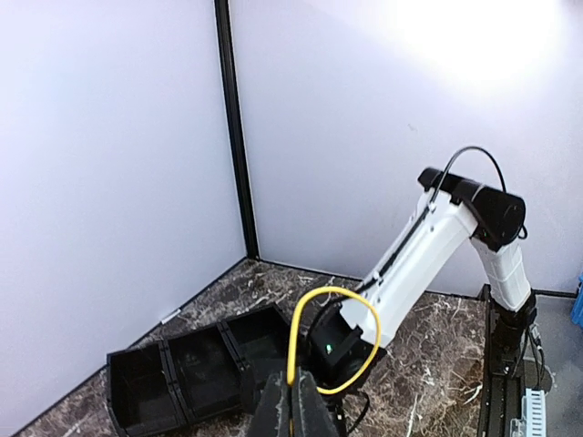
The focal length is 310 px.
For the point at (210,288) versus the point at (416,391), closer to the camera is the point at (416,391).
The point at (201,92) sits 0.78 metres from the camera.
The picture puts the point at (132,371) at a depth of 0.52 metres.
